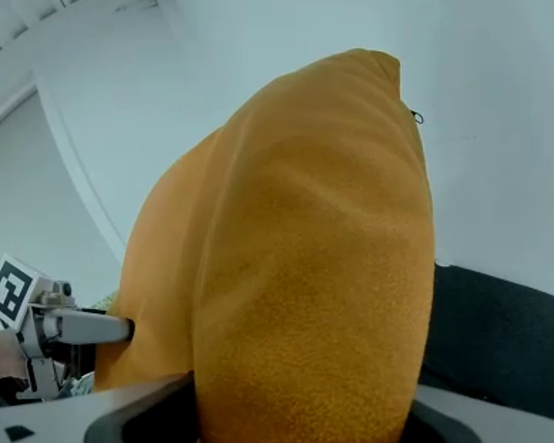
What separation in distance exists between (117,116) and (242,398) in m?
1.735

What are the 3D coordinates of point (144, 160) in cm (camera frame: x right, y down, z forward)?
(-84.9, -42.7, 128.7)

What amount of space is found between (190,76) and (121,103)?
48.5cm

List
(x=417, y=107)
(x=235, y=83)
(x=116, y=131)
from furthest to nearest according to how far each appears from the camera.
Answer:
(x=116, y=131)
(x=235, y=83)
(x=417, y=107)

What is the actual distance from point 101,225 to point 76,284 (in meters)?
0.502

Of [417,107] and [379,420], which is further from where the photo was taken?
[417,107]

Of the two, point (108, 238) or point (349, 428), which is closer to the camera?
point (349, 428)

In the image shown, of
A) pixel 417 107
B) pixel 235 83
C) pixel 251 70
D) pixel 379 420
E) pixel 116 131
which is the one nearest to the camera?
pixel 379 420

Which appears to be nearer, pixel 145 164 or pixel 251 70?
pixel 251 70

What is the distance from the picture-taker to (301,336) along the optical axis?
0.055 metres

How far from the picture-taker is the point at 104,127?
118.8 centimetres

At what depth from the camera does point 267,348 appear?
0.056 m

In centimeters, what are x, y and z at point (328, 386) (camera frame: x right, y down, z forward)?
(1.4, 4.3, 4.5)

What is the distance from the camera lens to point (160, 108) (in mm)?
1298

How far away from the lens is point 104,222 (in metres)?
1.215

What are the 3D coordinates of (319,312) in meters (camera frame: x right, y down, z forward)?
(0.013, 0.026, 0.058)

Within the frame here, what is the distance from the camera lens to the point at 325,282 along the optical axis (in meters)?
0.062

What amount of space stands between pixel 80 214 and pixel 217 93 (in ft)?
3.989

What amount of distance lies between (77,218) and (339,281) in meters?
1.753

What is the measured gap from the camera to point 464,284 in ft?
1.276

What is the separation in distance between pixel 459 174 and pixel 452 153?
4.6 centimetres

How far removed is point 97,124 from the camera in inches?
46.06

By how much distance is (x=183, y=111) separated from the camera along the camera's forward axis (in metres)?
1.346
